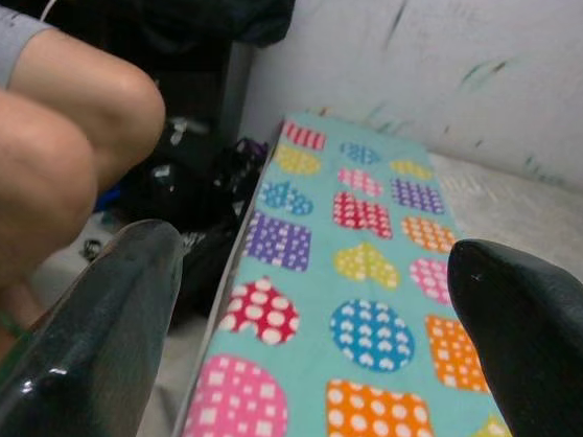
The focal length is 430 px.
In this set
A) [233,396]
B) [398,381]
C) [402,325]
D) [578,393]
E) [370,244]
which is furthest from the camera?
[370,244]

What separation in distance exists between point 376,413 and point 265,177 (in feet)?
1.86

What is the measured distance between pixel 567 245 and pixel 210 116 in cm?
97.1

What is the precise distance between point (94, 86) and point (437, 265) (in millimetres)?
673

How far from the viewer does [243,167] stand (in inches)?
43.33

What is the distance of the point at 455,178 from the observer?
1.29 m

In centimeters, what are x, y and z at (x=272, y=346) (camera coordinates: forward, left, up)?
(57.3, 2.5, -17.3)

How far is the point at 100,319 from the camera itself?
0.203 ft

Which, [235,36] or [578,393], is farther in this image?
[235,36]

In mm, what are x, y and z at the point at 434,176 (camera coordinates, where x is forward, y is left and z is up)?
(1245, -418, 123)

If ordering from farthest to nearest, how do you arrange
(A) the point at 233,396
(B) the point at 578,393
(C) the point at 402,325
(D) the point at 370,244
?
(D) the point at 370,244
(C) the point at 402,325
(A) the point at 233,396
(B) the point at 578,393

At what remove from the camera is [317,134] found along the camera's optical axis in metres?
1.26

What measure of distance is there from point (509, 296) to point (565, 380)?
17 millimetres

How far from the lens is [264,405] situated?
498 mm

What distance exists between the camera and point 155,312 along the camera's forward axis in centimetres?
8.1

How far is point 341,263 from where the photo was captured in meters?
0.77

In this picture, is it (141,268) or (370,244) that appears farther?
(370,244)

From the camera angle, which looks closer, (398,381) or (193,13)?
(398,381)

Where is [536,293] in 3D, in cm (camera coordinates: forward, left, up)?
(7.1, -4.1, -1.3)

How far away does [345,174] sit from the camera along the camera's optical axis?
1.09 metres

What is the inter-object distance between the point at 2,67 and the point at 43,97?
0.203ft

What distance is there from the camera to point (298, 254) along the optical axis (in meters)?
0.76

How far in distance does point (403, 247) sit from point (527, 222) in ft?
1.63
